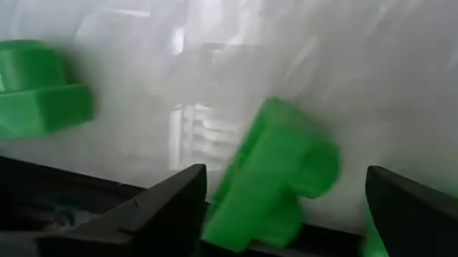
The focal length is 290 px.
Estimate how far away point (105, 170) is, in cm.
16.6
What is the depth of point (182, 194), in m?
0.082
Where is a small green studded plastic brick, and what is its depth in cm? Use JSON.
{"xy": [285, 166], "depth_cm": 11.3}
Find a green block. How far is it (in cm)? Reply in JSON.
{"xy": [20, 103], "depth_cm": 12.0}
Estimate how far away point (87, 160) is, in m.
0.165
